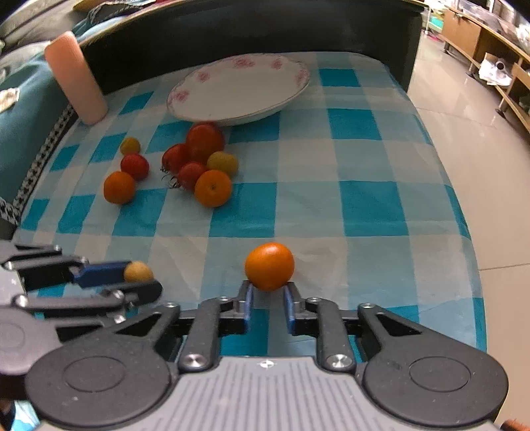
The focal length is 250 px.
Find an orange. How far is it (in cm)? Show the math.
Position in the image: (269, 265)
Opposite edges: (249, 280), (290, 252)
Size in the image = sqrt((290 - 249)^2 + (280 - 252)^2) = 50 px
Actual size ≈ 2.9 cm
Depth = focal length * actual size / size in the image = 250 * 2.9 / 50 = 14.5 cm
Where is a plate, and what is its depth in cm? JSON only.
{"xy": [240, 89], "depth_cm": 29.8}
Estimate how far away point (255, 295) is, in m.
0.178
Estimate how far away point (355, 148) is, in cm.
23.1
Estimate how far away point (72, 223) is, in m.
0.236
